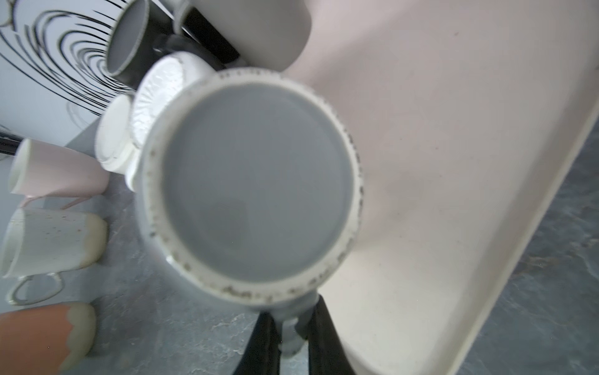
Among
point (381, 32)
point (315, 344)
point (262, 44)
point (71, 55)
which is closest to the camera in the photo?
point (315, 344)

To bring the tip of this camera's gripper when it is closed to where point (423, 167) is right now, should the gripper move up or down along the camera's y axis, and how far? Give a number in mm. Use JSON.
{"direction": "up", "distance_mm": 62}

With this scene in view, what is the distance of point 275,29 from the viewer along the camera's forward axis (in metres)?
0.187

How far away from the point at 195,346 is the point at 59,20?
517 millimetres

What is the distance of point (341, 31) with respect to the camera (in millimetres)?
195

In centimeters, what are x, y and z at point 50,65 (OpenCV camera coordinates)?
(-47.8, -22.3, 41.2)

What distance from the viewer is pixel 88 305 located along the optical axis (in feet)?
1.091

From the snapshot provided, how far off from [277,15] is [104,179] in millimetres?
409

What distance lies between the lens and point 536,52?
12.4 cm

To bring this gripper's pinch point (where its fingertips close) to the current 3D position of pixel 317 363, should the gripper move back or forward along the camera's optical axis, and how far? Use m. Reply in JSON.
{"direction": "back", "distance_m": 0.038}

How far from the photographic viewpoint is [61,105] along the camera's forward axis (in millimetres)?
501

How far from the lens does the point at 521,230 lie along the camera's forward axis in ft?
0.361

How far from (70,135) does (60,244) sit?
46.0cm

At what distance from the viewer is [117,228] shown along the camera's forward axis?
13.60 inches

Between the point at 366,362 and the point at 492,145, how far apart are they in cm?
15.2

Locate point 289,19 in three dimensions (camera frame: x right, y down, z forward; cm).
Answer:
(-0.3, -14.0, 18.9)

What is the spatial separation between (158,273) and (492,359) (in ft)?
1.062

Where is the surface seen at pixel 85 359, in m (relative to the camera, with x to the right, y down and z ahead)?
(-0.321, 0.251, 0.322)

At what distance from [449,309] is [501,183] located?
0.075 meters

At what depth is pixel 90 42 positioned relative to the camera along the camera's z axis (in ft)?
1.247

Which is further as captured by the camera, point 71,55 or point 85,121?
point 85,121

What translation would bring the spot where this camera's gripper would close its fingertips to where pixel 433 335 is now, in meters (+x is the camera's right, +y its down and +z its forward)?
(0.086, 0.033, 0.031)

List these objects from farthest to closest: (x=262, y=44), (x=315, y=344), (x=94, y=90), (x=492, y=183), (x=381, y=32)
(x=94, y=90), (x=262, y=44), (x=381, y=32), (x=492, y=183), (x=315, y=344)

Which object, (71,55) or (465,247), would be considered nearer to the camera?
(465,247)

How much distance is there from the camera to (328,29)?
203 mm

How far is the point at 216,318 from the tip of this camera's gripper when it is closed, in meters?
0.158

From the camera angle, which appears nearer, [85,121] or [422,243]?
[422,243]
